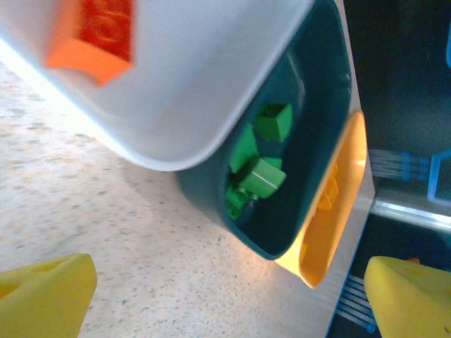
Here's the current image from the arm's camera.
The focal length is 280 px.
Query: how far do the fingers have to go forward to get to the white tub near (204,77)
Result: 161 mm
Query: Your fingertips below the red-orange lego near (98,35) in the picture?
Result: yes
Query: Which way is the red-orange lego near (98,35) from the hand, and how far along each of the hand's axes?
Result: 68 mm to the left, 70 mm up, 86 mm forward
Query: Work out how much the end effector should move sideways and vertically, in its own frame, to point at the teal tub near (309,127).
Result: 105 mm to the right, 44 mm down
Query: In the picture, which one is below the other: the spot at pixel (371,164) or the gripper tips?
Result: the gripper tips
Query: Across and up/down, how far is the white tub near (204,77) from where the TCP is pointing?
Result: 21 mm to the left, 38 mm up
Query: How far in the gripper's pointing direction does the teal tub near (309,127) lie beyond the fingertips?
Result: 283 mm
